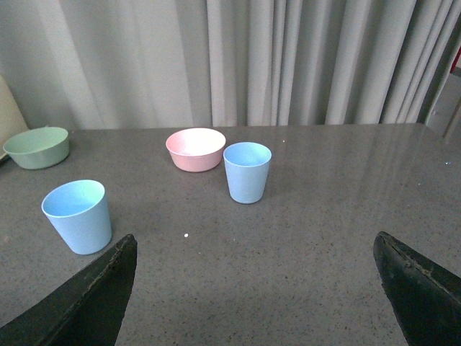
The estimated width of the cup at (83,221) is 7.0 centimetres.
From one end to the other, the cup at (83,221) is roughly 10.2 centimetres.
